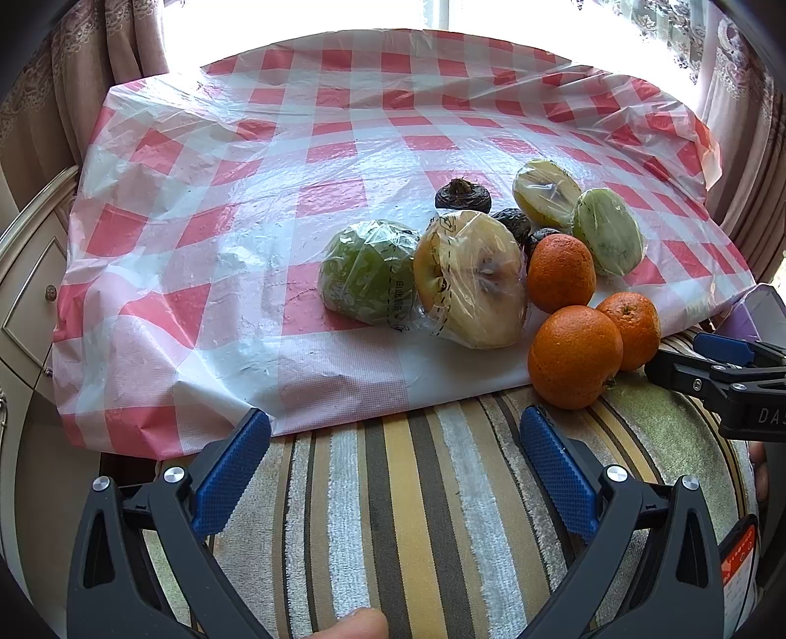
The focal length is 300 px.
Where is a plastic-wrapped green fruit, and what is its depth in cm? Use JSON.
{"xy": [367, 280], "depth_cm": 13.5}
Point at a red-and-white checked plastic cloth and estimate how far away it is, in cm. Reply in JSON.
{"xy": [219, 180], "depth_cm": 27.2}
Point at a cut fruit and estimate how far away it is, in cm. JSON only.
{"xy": [467, 258], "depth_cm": 11.8}
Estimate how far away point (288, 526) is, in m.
0.090
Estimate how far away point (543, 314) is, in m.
0.150
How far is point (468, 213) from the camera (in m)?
0.124
